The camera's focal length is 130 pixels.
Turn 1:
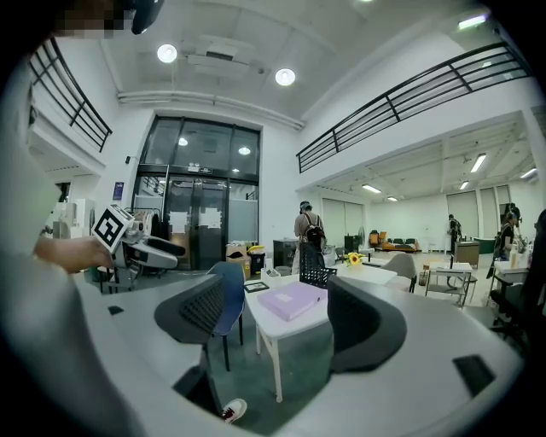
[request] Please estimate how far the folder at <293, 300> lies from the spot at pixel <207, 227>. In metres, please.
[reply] 3.1 m
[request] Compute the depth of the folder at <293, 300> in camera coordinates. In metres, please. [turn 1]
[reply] 0.6 m
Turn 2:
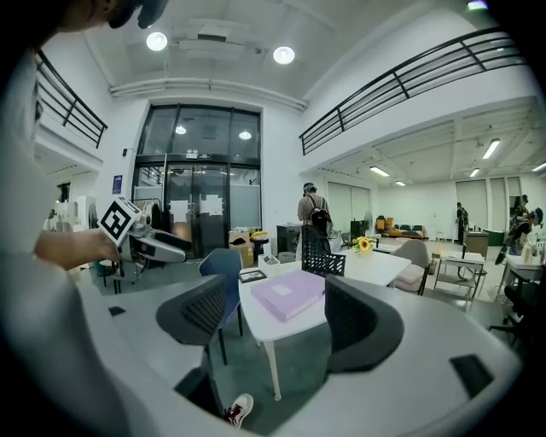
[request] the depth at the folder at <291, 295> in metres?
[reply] 0.5 m
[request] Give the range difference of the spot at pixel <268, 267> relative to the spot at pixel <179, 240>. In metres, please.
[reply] 0.4 m
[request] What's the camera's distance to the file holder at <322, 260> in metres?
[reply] 0.7 m
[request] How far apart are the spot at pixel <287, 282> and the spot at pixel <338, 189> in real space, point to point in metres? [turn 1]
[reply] 4.8 m
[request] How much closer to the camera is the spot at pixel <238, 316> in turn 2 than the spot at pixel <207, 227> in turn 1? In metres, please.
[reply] 2.2 m
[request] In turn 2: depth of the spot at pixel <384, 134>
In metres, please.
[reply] 1.5 m
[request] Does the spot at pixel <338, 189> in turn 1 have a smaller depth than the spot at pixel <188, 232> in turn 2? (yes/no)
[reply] no
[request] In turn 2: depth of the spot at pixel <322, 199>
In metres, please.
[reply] 1.8 m
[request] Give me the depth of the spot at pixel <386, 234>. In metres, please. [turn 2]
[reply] 5.1 m
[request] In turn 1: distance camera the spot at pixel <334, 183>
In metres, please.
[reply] 4.0 m
